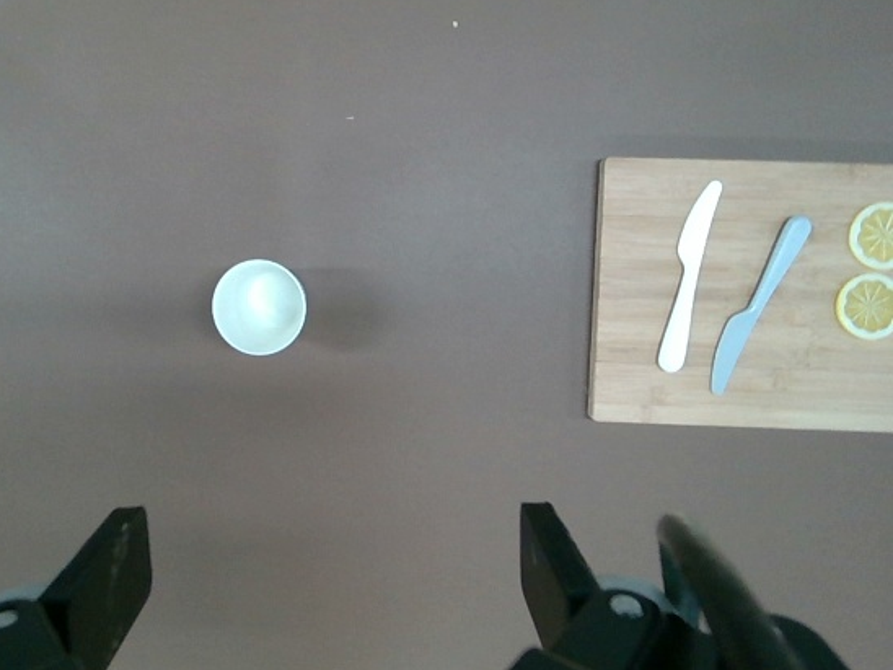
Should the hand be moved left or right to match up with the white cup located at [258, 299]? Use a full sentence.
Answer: The white cup located at [258, 299] lies to the gripper's left.
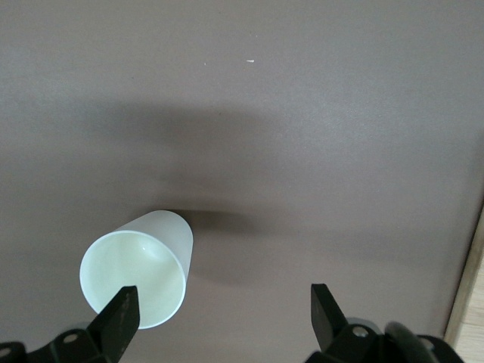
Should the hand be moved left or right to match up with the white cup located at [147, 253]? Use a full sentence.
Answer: The white cup located at [147, 253] lies to the gripper's left.
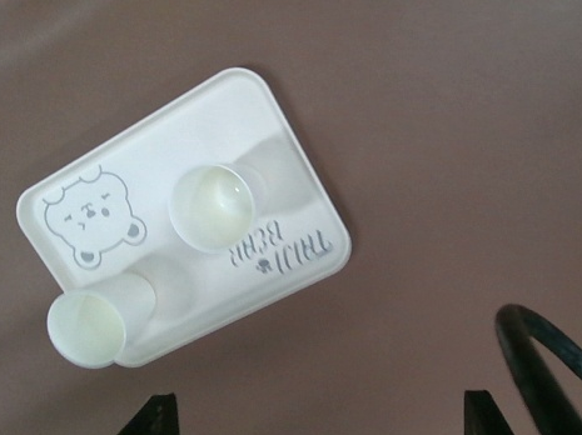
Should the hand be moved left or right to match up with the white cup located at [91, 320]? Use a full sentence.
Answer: The white cup located at [91, 320] lies to the gripper's left.
